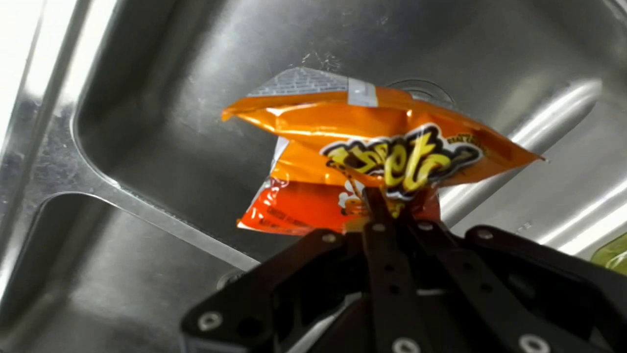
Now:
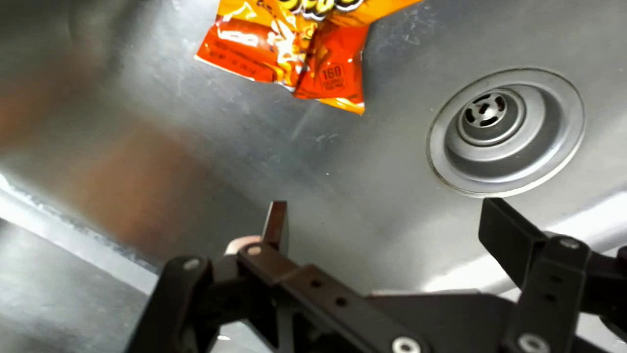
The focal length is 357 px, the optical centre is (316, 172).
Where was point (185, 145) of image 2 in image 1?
[207, 162]
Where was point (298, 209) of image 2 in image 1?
hidden
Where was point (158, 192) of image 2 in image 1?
[195, 189]
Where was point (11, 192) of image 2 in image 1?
[122, 190]
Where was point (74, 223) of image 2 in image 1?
[153, 204]
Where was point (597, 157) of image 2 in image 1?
hidden
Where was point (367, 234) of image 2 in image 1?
hidden
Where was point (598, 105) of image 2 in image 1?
[459, 94]
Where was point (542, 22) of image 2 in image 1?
[404, 52]
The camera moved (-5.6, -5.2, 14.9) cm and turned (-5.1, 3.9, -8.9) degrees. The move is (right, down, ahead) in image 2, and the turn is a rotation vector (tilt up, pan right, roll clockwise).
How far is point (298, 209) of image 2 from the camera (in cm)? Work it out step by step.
In image 1: hidden, so can't triangulate
Depth by eye ~ 32.6 cm
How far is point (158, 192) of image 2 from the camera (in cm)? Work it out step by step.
In image 1: (195, 189)
Lens distortion: small
With the camera's turn undone = (195, 189) rotated by (5.1, -3.9, 8.9) degrees = (168, 136)
Shift in y = 136 - 192 = -56 px
Pixels from centre = 136 - 172 = -36 px
Depth = (focal length * move down - pixels from centre * move ahead) / shift = (357 * (-5.2) - (-36) * 14.9) / (-56) = (-1856.4 - (-536.4)) / (-56) = -1320 / (-56) = 23.6 cm
